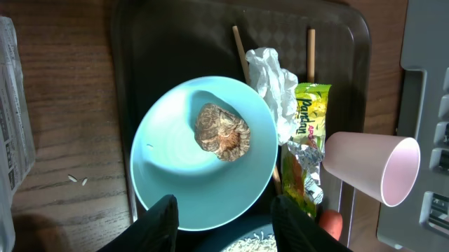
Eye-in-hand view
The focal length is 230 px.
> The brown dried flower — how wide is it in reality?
0.038 m.
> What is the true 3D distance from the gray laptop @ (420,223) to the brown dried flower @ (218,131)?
0.396 m.
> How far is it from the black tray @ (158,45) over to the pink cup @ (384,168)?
0.239 m.
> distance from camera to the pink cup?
0.221 m.
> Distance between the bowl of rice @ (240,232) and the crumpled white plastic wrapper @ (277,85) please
0.134 m.
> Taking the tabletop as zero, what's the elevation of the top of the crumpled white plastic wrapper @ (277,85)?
0.059 m.
